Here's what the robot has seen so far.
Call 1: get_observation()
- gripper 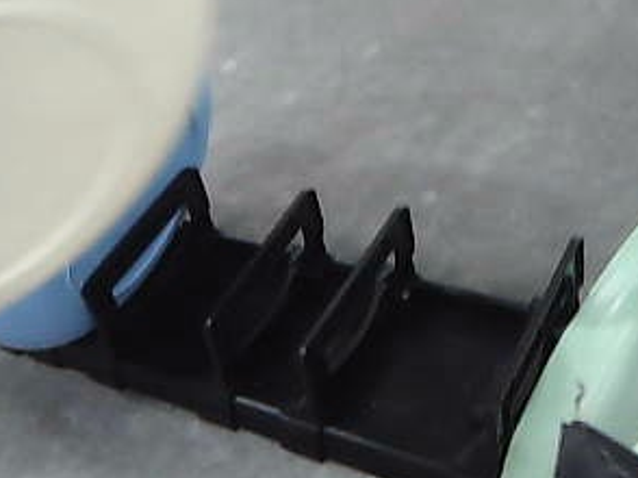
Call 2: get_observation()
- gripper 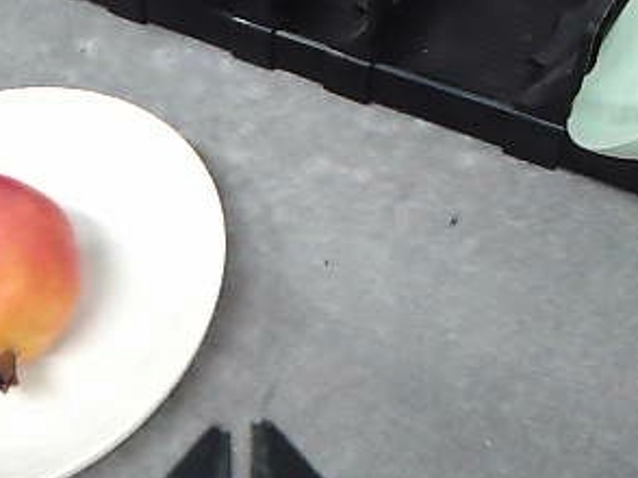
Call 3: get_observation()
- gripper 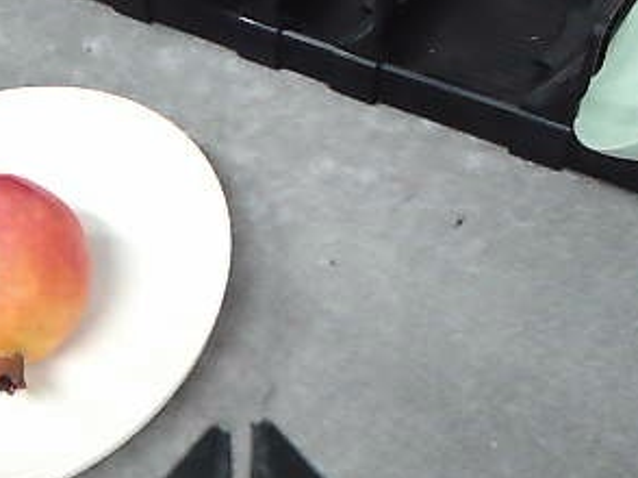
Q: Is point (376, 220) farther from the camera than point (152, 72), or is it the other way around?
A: point (152, 72)
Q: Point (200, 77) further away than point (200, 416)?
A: yes
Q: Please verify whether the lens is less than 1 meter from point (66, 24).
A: yes
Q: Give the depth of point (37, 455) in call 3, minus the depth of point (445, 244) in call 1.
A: -0.213 meters
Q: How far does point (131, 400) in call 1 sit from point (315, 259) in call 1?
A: 0.130 meters
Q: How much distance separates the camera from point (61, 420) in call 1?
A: 0.541 meters
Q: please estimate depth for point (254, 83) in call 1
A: 0.754 meters
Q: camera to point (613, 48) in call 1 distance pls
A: 0.679 meters
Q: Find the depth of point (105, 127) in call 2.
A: 0.437 meters
